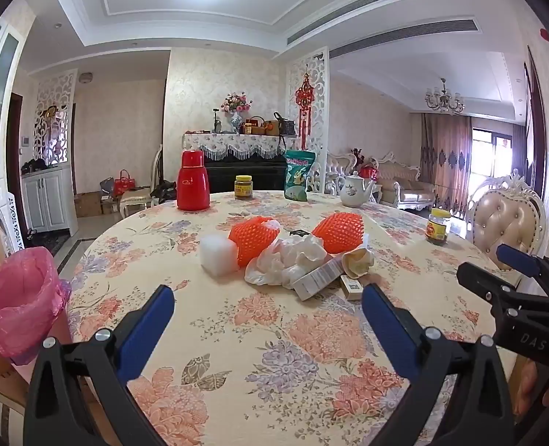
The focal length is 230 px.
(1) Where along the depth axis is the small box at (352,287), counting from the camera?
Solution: Roughly 36.7 centimeters.
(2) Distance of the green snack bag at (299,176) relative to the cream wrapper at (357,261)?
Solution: Roughly 71.2 centimeters.
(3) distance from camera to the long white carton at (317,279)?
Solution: Roughly 36.4 centimeters.
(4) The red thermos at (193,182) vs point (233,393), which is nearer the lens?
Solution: Point (233,393).
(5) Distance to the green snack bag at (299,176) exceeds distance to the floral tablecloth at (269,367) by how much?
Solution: Roughly 83.0 centimeters.
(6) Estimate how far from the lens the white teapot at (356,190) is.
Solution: Roughly 99.4 centimeters.
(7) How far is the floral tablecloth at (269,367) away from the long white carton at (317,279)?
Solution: Roughly 17.6 centimeters.
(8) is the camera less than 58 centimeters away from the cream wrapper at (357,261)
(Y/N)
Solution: Y.
